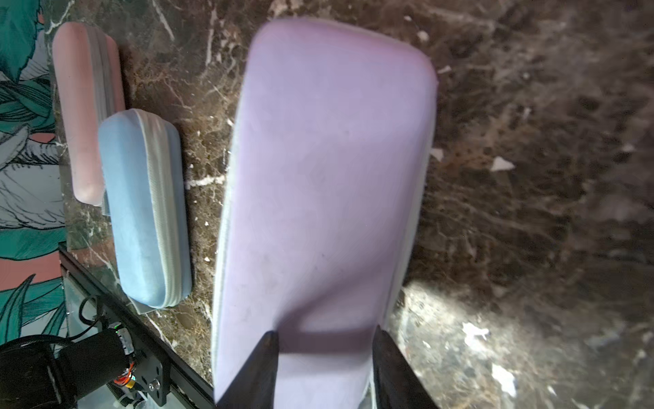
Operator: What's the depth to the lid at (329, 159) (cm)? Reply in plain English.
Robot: The lid at (329, 159) sits 8.4 cm from the camera.
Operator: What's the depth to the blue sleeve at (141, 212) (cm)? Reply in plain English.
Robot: The blue sleeve at (141, 212) sits 20.0 cm from the camera.
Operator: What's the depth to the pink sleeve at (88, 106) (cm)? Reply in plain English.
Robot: The pink sleeve at (88, 106) sits 23.2 cm from the camera.
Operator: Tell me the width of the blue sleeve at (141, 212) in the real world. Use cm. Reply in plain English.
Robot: The true width of the blue sleeve at (141, 212) is 6.9 cm.
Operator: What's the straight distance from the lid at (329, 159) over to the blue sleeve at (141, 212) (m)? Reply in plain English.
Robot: A string stretched from the lid at (329, 159) to the blue sleeve at (141, 212) would measure 0.200 m.
